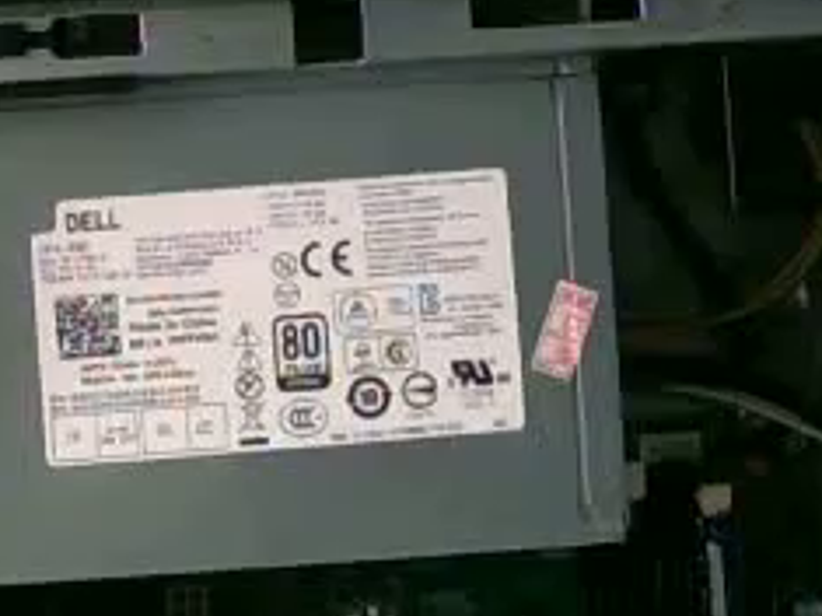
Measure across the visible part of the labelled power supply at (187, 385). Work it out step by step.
Physical size ≈ 7.7 cm
Endpoints: (169, 88), (199, 570)
Size in the image = √((199 - 169)² + (570 - 88)²) = 483 px
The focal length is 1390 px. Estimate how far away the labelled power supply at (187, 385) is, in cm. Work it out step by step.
Depth = focal length × physical size / size in the image = 1390 × 7.7 / 483 = 22.2 cm
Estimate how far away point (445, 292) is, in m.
0.224
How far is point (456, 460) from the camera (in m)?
0.223
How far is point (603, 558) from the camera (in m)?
0.359
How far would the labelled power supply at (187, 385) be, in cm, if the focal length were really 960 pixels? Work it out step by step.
Depth = focal length × physical size / size in the image = 960 × 7.7 / 483 = 15.3 cm
